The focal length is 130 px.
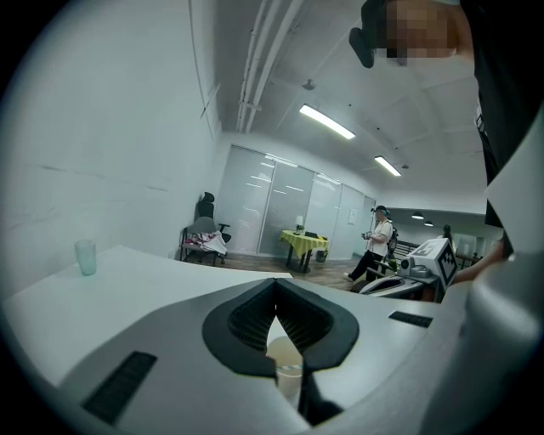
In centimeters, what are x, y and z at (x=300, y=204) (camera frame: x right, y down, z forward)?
(67.0, -30.7, 305.9)

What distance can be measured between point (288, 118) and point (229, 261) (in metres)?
3.406

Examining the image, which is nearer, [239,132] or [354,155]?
[239,132]

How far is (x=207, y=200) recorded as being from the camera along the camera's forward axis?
2.182 meters

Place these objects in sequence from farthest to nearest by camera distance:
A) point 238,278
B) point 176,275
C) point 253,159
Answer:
1. point 253,159
2. point 238,278
3. point 176,275

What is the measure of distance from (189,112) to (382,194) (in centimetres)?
576.2

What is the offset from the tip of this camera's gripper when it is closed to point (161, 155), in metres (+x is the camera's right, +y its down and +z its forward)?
(-0.842, -0.511, 0.615)

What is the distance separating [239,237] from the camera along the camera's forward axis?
8.877 feet

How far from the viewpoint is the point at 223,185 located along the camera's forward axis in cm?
252.6

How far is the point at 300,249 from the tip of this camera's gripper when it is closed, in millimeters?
2137

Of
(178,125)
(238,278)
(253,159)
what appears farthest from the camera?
(253,159)

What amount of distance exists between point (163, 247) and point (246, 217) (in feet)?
5.884

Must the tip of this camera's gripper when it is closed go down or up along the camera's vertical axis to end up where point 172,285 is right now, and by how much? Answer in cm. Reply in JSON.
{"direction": "down", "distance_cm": 17.8}

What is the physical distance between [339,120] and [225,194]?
3.085 m

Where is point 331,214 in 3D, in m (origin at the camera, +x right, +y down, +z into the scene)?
(1.639, -0.067, 3.376)

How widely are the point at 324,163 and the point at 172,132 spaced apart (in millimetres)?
3366

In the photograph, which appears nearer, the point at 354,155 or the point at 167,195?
the point at 167,195

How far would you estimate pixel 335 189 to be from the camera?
335.2 cm

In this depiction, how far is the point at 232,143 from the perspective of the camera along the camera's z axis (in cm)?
246.3

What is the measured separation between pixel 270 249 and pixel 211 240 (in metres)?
1.598

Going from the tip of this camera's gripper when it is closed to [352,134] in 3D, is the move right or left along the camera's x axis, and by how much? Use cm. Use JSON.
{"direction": "right", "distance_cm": 146.5}

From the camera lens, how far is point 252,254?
2.814m

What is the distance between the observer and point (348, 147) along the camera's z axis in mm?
3165

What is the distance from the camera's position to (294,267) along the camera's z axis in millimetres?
2604

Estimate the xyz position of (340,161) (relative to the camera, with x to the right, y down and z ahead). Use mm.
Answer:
(1992, -1629, 3363)

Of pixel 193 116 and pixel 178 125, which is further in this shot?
pixel 193 116

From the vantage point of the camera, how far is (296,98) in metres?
1.649
